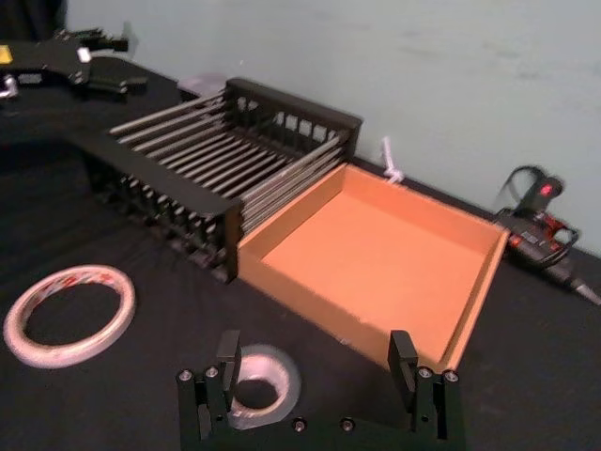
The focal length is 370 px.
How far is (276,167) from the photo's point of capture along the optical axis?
1.658 feet

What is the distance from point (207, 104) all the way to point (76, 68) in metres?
0.160

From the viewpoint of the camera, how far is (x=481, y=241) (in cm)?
40.9

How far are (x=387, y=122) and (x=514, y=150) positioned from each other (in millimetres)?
168

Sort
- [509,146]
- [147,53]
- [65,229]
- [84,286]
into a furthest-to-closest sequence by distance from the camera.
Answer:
[147,53] → [509,146] → [65,229] → [84,286]

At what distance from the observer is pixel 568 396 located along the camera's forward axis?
287 millimetres

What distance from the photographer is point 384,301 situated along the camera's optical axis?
347mm

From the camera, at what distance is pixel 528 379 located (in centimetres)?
29.5

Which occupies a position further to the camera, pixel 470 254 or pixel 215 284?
pixel 470 254

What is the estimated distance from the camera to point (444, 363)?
0.871 ft

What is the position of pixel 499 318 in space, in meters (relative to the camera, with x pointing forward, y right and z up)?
(0.341, 0.183, -0.082)

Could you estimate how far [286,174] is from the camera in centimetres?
36.5

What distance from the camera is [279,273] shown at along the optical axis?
12.50 inches

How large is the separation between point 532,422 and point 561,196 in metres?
0.286

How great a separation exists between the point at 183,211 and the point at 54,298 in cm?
13.1

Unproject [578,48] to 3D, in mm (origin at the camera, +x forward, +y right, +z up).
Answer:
(366, 276, 182)

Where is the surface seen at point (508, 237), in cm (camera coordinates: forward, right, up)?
(39.8, 22.3, -0.7)

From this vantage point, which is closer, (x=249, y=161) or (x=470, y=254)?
(x=470, y=254)

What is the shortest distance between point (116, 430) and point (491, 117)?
1.592 feet

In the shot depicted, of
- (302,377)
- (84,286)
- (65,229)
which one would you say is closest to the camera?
(302,377)

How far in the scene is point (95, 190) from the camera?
1.404ft

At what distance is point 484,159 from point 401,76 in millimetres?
152

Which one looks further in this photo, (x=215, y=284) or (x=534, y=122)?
(x=534, y=122)
